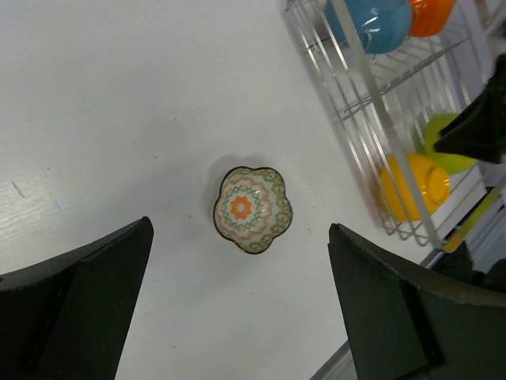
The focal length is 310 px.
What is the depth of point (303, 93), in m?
0.430
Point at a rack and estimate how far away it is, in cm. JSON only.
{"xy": [417, 73], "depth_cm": 55.4}
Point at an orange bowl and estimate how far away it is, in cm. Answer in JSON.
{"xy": [431, 13], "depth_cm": 43.4}
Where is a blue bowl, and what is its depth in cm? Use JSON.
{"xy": [382, 21], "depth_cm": 37.1}
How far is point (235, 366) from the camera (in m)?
0.369
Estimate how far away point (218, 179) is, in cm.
36.6
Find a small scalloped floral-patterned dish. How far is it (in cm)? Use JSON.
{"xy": [251, 214], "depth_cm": 37.7}
